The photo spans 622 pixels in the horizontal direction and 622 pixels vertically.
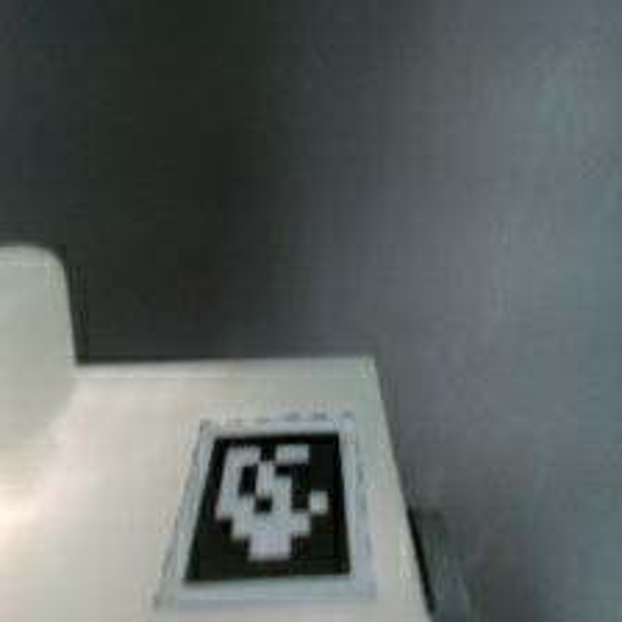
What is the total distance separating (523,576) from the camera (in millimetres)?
173

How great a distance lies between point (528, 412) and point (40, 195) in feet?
0.55

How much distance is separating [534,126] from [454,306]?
1.56 inches

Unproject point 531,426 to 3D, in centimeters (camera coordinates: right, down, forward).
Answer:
(7.8, 2.4, 15.9)

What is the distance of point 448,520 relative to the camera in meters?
0.17

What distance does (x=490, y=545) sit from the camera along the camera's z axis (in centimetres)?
16.9

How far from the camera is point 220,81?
0.423 feet

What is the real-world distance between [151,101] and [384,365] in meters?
0.09

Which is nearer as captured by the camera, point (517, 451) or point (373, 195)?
point (373, 195)

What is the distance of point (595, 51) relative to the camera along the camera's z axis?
0.436 ft

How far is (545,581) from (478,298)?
0.254 feet

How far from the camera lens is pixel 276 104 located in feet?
0.43

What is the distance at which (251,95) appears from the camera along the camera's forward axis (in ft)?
0.43

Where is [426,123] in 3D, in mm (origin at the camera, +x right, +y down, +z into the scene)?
(34, -32, 135)

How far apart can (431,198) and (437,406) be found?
0.04m

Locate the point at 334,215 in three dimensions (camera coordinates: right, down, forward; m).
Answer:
(0.006, -0.016, 0.139)

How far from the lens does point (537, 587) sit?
0.574 ft

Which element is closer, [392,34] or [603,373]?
[392,34]

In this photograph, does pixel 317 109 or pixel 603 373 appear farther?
pixel 603 373

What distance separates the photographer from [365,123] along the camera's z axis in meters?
0.13
